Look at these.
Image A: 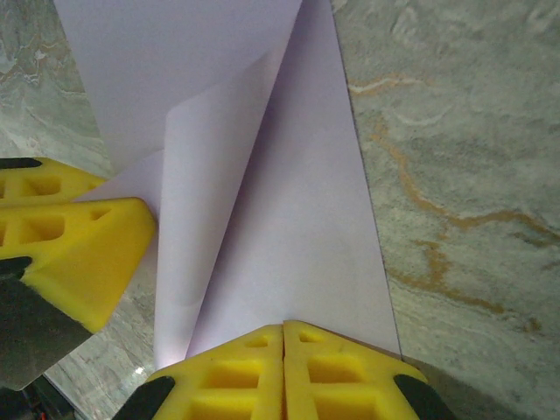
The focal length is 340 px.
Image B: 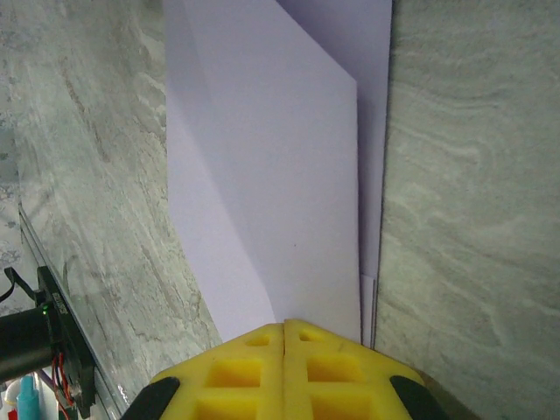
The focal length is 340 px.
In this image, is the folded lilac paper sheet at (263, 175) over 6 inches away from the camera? No
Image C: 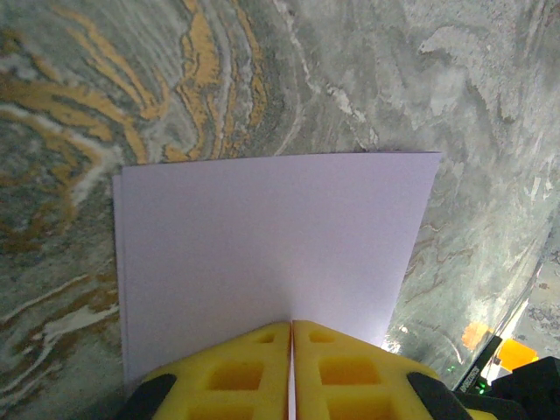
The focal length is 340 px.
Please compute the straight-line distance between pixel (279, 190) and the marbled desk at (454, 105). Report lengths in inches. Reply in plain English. It comes to 3.3 inches.
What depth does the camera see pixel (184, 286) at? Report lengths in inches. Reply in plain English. 2.5 inches, roughly.
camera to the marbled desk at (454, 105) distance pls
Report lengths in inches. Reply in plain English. Looks like 4.8 inches.
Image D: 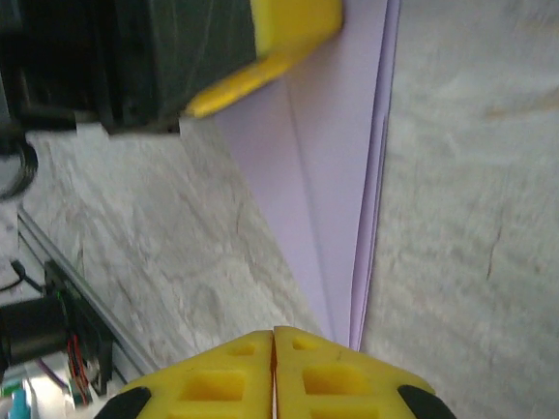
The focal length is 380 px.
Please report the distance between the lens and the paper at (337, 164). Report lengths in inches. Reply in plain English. Around 5.5 inches.
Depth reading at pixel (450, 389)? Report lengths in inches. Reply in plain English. About 4.6 inches from the camera.
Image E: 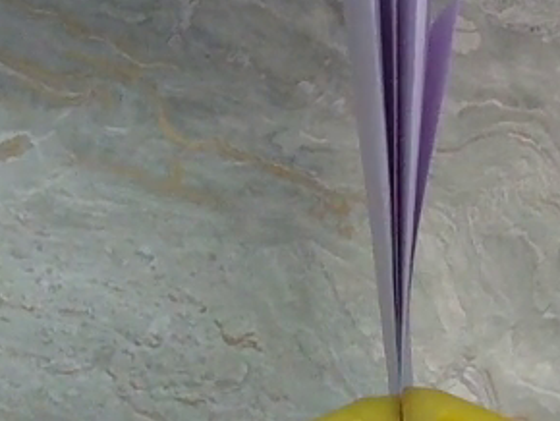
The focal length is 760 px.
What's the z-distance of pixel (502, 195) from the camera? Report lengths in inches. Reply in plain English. I'd say 9.3 inches.
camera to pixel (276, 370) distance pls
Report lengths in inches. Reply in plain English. Close to 9.0 inches.
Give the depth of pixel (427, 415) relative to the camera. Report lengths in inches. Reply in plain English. Its depth is about 3.3 inches.
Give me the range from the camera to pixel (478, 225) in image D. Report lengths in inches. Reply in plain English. Pixel (478, 225) in image D sits about 4.2 inches away.
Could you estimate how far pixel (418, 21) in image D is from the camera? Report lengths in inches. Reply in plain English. The camera is 4.5 inches from pixel (418, 21) in image D.
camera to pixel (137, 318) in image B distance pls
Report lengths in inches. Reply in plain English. Somewhere near 7.7 inches.
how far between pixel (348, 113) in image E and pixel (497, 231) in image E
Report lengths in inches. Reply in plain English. It comes to 2.4 inches.
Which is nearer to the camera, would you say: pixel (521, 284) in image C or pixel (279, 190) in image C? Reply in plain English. Looks like pixel (279, 190) in image C.
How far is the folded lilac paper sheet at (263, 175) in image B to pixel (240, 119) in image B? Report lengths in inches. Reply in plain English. Close to 0.7 inches.
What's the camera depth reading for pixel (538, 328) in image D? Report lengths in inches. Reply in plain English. Roughly 3.9 inches.
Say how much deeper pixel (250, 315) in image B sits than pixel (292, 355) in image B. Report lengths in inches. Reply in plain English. 1.4 inches more distance.
